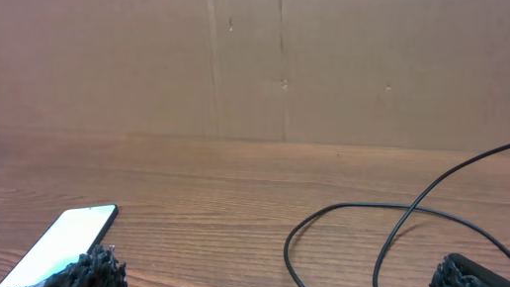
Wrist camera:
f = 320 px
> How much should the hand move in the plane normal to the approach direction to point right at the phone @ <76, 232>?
Left by 26.7 cm, then down by 19.0 cm
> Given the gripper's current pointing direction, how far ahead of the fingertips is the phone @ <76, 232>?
Approx. 25.1 cm
